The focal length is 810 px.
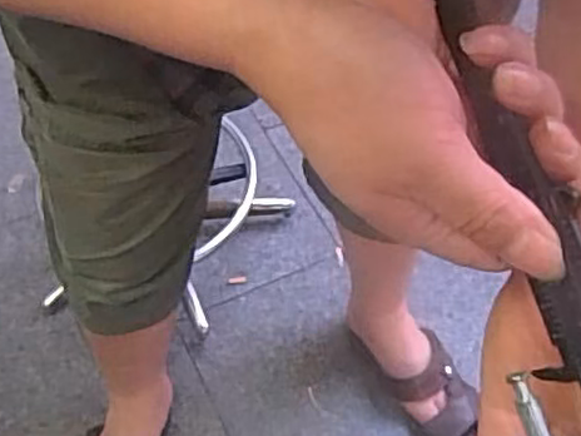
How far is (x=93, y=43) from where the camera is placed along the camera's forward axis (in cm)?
55.5

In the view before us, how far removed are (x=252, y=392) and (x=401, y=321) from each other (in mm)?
260

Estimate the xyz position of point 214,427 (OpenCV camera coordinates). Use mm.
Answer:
(-118, 318, 1229)

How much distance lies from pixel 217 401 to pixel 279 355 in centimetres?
12.6

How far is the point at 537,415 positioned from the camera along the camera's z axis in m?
0.32

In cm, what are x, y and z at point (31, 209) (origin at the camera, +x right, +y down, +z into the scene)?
(-47.3, -1.5, 144.5)

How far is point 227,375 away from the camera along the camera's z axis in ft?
4.20

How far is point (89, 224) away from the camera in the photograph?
0.71 m

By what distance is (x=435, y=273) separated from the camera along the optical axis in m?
1.38

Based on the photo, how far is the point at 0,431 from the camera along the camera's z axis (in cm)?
121.5

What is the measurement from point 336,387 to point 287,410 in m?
0.08

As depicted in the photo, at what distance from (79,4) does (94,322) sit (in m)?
0.63

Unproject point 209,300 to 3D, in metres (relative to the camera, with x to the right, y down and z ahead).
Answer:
(-0.138, 0.137, 1.353)

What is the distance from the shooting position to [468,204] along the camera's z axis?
0.28 m

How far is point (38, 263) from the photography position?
54.76 inches

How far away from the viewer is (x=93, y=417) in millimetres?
1190
